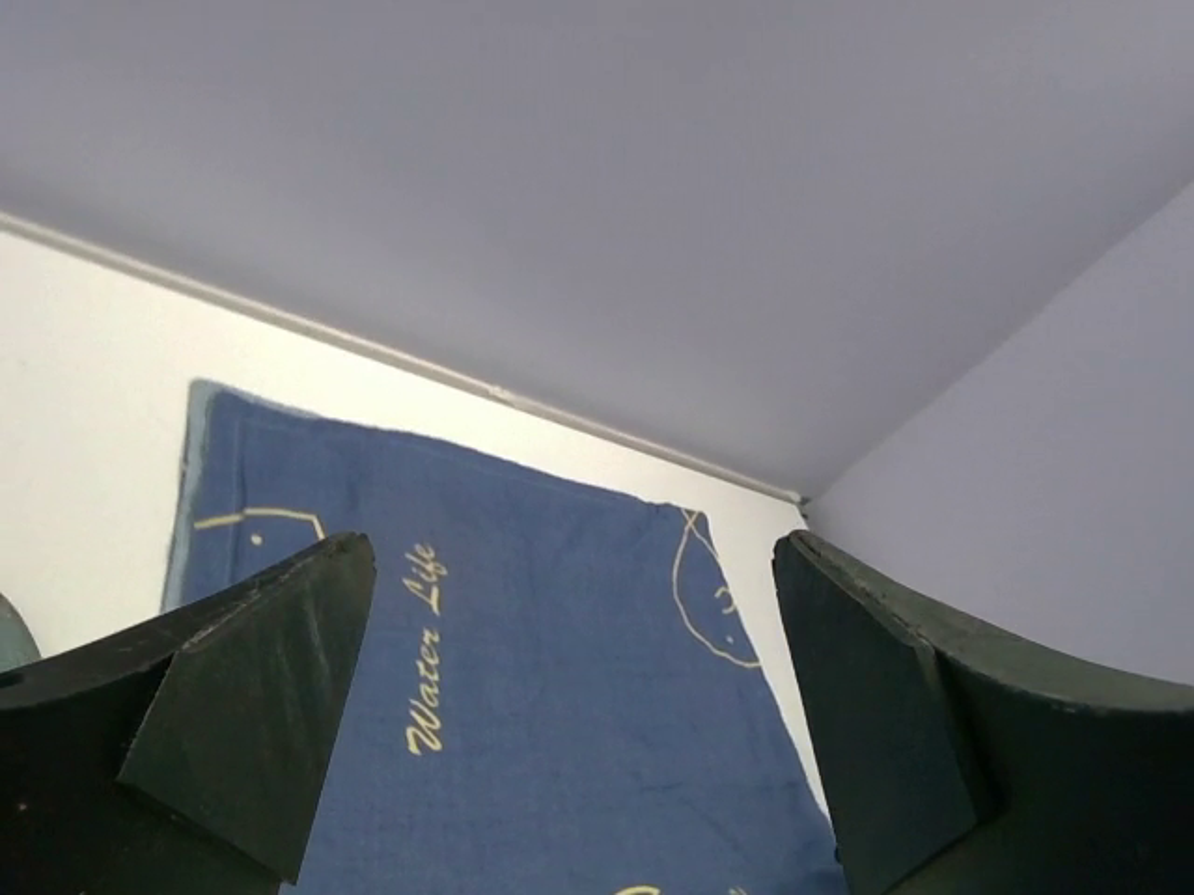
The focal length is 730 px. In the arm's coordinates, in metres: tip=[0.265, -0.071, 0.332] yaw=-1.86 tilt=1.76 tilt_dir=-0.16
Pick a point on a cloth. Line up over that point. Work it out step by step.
Cloth: pixel (540, 672)
Where the gripper would land: below the picture
Error right in the picture ≈ 0.175 m
Error up in the picture ≈ 0.228 m
Picture right, in the arm's axes = (cos(yaw), sin(yaw)) = (cos(-1.86), sin(-1.86)) = (-0.285, -0.958)
Picture up, in the arm's axes = (-sin(yaw), cos(yaw)) = (0.958, -0.285)
Move = error right × picture right + error up × picture up = 0.175 × (-0.285, -0.958) + 0.228 × (0.958, -0.285) = (0.169, -0.233) m
Goal = tip + move = (0.265, -0.071) + (0.169, -0.233) = (0.434, -0.304) m
Distance to move = √(0.169² + (-0.233)²) = 0.288 m
Lined up before the move (within 0.02 m)? 0.288 ≥ 0.02, so no
